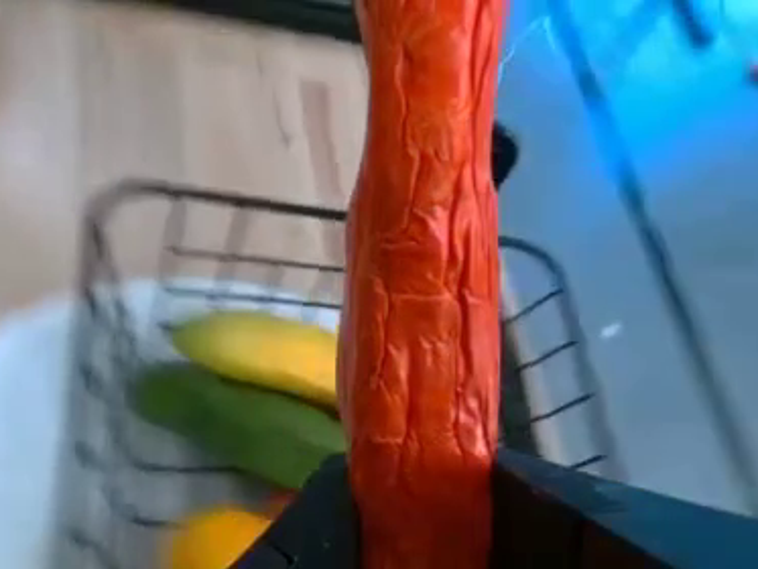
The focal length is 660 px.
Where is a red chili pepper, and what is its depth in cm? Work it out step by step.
Pixel: (427, 324)
Edges: (340, 366), (498, 365)
Apparent size = √((498 − 340)² + (366 − 365)²) = 158 px
Real size ≈ 2.1 cm
Depth = focal length × real size / apparent size = 660 × 2.1 / 158 = 8.8 cm
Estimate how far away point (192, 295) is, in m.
0.399
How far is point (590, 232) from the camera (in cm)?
181.8
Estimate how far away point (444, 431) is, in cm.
8.4
